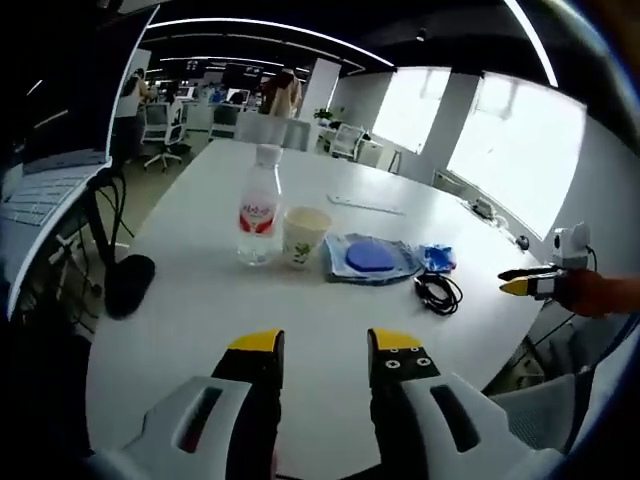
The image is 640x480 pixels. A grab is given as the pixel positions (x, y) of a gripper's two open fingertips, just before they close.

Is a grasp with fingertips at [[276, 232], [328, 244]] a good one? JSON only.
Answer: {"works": false, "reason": "blocked"}

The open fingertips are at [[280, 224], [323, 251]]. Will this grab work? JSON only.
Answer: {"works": true}

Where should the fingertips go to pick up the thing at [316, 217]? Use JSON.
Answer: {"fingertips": [[281, 224], [325, 247]]}

